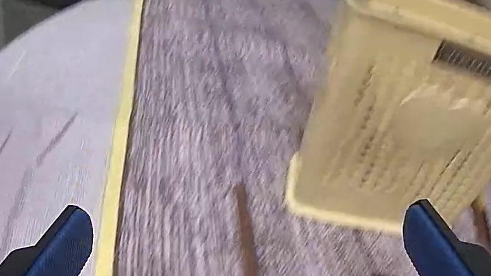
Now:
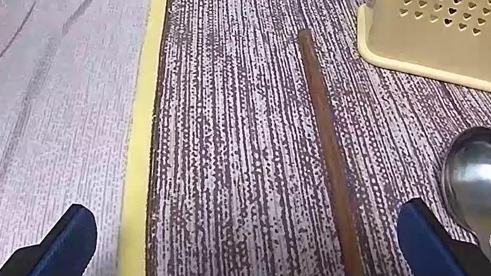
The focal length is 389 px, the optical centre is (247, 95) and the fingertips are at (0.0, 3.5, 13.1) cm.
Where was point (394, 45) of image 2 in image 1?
[316, 198]
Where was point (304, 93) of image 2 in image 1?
[235, 241]
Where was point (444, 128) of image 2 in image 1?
[351, 271]
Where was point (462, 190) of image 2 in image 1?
out of view
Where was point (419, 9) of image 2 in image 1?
[338, 172]
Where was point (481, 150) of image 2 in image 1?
out of view
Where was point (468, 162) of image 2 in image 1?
out of view
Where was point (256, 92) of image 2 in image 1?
[197, 237]
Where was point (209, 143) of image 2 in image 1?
out of view
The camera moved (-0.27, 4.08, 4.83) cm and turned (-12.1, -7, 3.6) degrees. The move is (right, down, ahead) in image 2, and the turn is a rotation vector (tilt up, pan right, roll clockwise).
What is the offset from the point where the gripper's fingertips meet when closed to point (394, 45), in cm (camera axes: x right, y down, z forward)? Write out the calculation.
In image 1: (316, 198)
Lens distortion: too large to triangulate
Depth by eye ≈ 20.6 cm
Right of the camera ≈ 8.2 cm
Down from the camera ≈ -2.8 cm
From the fingertips = (right, down, depth) − fingertips = (8.2, -2.8, 20.6) − (0.0, 3.5, 13.1) = (8.2, -6.3, 7.5) cm
Between the fingers? no
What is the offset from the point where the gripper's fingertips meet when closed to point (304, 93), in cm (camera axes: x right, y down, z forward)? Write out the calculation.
In image 1: (235, 241)
Lens distortion: too large to triangulate
Depth by eye ≈ 19.7 cm
Right of the camera = (x − centre x) × depth ÷ focal length = (304 − 247) × 19.7 ÷ 389 = 2.9 cm
Down from the camera = (y − centre y) × depth ÷ focal length = (93 − 95) × 19.7 ÷ 389 = -0.1 cm
From the fingertips = (right, down, depth) − fingertips = (2.9, -0.1, 19.7) − (0.0, 3.5, 13.1) = (2.9, -3.6, 6.6) cm
Between the fingers? no
